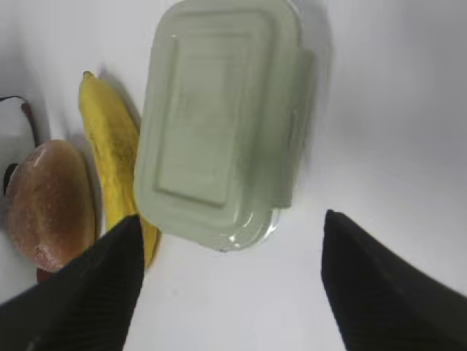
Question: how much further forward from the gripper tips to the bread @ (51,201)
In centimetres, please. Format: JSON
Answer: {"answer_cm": 15.2}

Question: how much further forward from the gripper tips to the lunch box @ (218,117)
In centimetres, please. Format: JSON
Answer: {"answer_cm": 9.0}

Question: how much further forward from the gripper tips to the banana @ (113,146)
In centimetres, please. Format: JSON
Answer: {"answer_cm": 15.6}

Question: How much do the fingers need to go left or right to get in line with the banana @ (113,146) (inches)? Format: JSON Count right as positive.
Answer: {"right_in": -3.4}

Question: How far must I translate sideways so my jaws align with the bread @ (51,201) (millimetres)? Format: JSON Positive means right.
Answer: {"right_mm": -140}

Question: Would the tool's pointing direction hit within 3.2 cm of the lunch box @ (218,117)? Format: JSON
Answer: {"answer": true}

